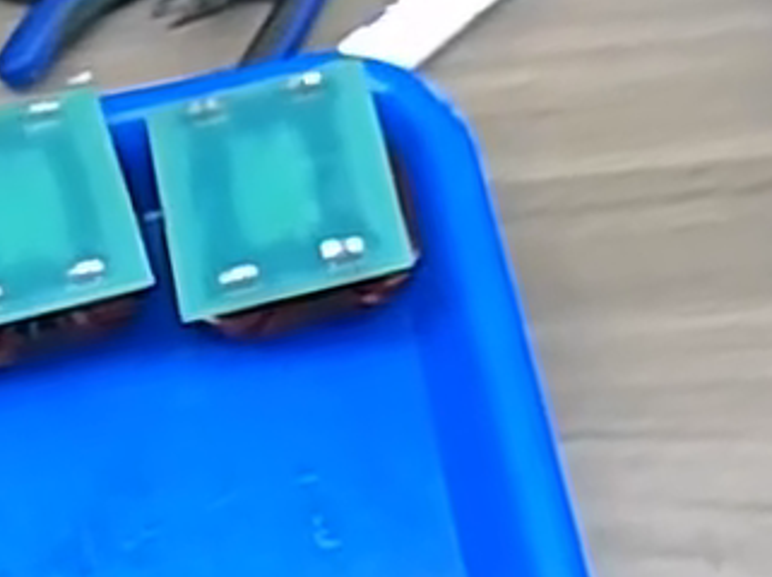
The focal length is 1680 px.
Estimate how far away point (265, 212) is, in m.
0.317
